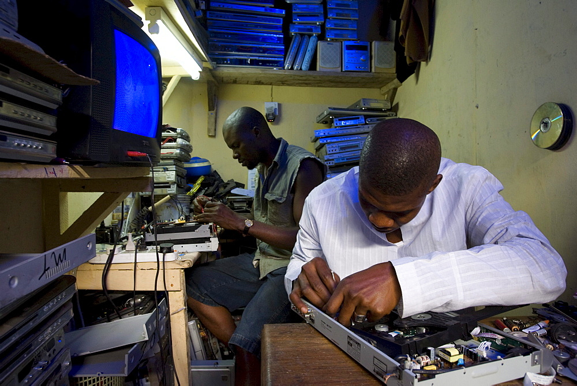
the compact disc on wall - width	11 centimetres
